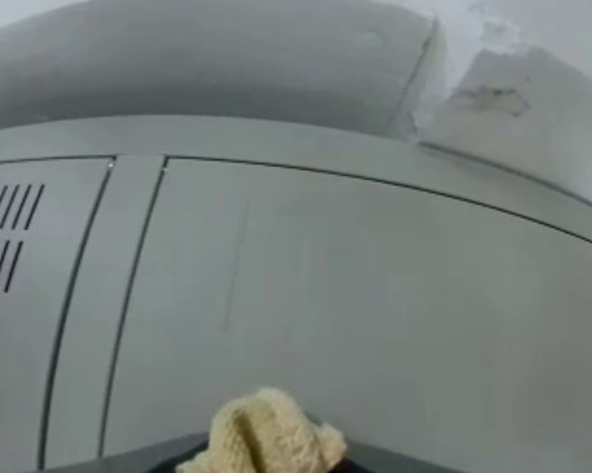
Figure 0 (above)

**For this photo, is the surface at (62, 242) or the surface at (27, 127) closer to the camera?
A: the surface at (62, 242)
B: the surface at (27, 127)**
A: the surface at (62, 242)

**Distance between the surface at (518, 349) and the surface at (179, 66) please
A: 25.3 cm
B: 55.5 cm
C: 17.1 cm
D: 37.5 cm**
A: 25.3 cm

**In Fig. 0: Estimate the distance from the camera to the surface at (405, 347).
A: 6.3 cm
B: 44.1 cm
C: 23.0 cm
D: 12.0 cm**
D: 12.0 cm

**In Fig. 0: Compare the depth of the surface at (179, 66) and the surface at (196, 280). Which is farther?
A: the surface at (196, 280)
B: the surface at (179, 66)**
B: the surface at (179, 66)

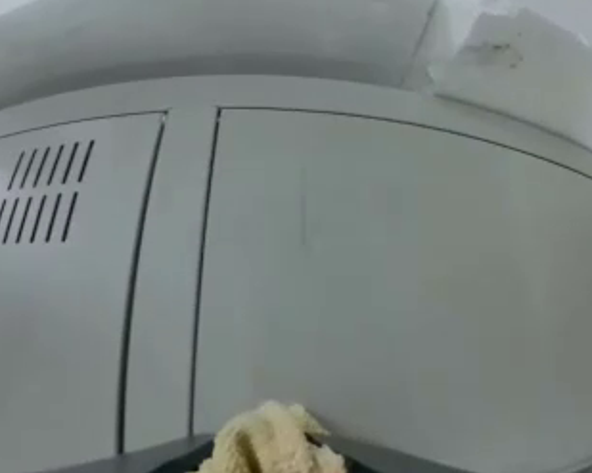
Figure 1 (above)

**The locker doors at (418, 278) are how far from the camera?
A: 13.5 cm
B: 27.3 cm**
A: 13.5 cm

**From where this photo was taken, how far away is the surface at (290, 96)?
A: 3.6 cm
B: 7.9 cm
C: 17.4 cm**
C: 17.4 cm

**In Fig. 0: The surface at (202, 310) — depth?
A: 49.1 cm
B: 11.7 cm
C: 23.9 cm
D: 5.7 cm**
B: 11.7 cm

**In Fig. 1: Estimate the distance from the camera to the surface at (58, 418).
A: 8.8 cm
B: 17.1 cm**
A: 8.8 cm

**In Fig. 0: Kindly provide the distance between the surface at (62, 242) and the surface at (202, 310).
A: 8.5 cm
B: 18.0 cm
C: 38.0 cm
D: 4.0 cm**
A: 8.5 cm

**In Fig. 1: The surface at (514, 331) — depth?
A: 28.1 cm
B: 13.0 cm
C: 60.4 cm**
B: 13.0 cm

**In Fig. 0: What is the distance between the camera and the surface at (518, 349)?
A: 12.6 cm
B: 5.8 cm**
A: 12.6 cm

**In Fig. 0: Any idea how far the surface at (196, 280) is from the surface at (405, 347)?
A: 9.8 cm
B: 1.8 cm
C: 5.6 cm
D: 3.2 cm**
A: 9.8 cm

